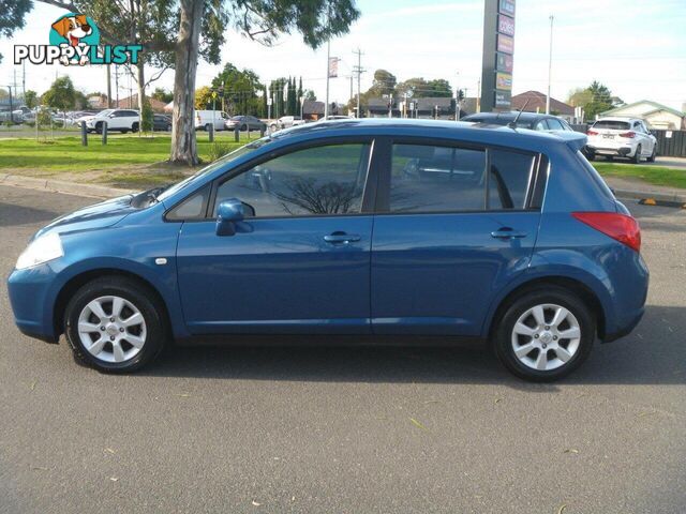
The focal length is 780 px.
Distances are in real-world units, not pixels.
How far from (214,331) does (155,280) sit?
503 millimetres

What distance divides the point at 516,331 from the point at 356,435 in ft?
4.60

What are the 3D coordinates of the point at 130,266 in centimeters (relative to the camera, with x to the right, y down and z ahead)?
(-135, 6, 493)

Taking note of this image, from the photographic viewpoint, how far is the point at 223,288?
4.96 metres

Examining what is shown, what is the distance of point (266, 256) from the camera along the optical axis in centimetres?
491

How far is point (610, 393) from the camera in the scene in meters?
4.97

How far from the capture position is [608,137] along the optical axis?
2642 centimetres

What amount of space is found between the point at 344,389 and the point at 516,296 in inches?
49.8

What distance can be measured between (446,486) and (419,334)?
1.52 m

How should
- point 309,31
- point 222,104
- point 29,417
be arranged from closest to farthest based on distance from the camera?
1. point 29,417
2. point 309,31
3. point 222,104

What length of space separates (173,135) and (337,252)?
15960mm

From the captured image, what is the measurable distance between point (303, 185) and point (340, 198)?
0.84ft

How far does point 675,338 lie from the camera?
6105 millimetres

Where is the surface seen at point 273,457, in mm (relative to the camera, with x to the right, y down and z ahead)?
(-351, 1022, 3957)

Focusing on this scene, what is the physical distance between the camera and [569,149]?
17.1 ft

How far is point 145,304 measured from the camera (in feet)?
16.3

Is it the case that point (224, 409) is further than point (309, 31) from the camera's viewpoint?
No

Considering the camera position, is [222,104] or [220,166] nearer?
[220,166]

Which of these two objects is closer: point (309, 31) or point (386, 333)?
point (386, 333)

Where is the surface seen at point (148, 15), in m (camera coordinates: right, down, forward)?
(-7.64, -9.49, 30.55)

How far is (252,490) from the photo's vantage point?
142 inches

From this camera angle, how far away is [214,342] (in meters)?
5.10

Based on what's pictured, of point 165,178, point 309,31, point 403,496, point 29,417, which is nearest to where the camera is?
point 403,496
